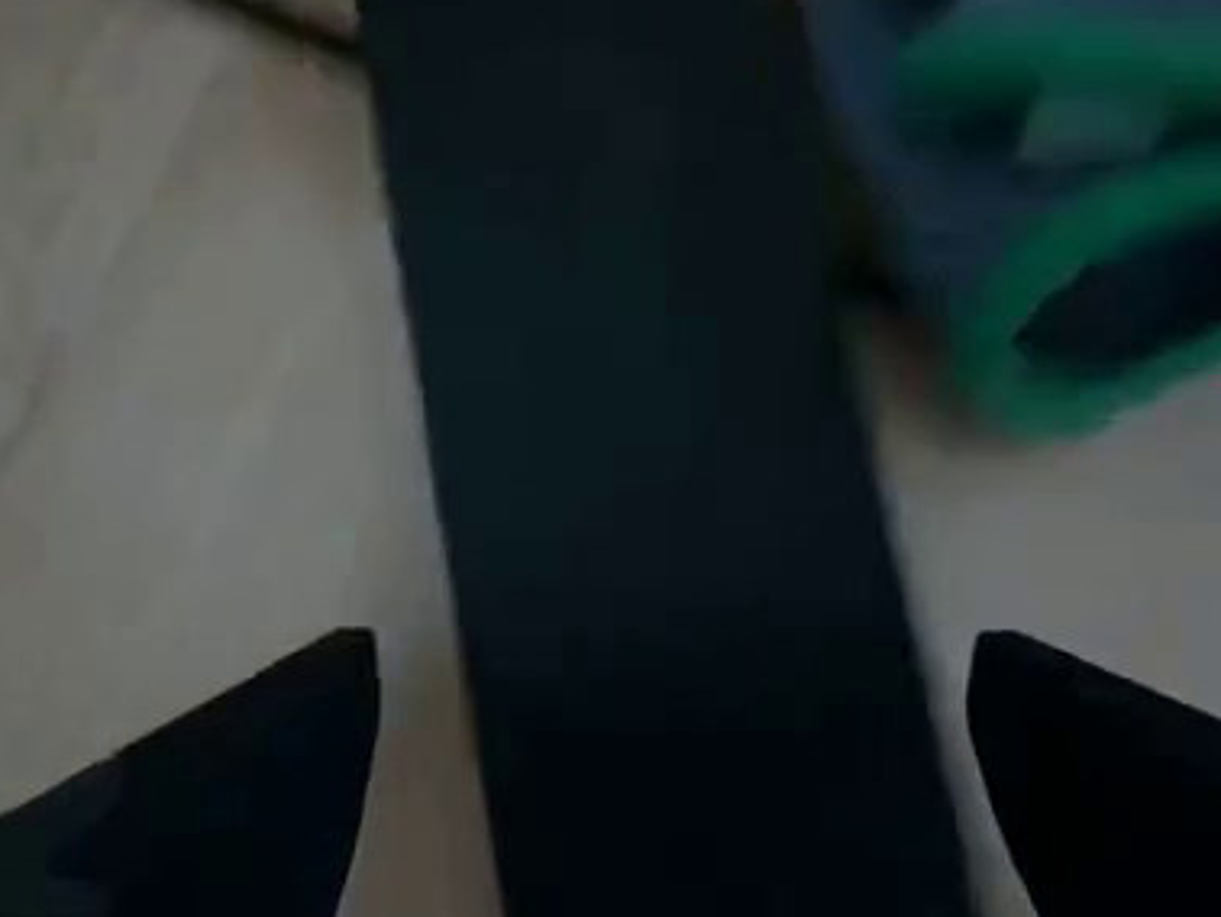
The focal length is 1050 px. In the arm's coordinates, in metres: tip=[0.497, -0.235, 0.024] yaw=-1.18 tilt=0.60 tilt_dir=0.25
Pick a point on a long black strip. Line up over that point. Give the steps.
Long black strip: pixel (725, 824)
Going straight down, the gripper lands at: (634, 678)
Offset right in the picture ≈ 0.011 m
Offset up in the picture ≈ -0.018 m
Picture right, in the arm's axes = (cos(yaw), sin(yaw)) = (cos(-1.18), sin(-1.18)) = (0.381, -0.925)
Picture up, in the arm's axes = (-sin(yaw), cos(yaw)) = (0.925, 0.381)
Move = offset right × picture right + offset up × picture up = 0.011 × (0.381, -0.925) + (-0.018) × (0.925, 0.381) = (-0.012, -0.017) m
New position = tip + move = (0.497, -0.235) + (-0.012, -0.017) = (0.485, -0.252) m
Length of the move = √((-0.012)² + (-0.017)²) = 0.021 m
Lined up already (within 0.02 m)? 0.021 ≥ 0.02, so no
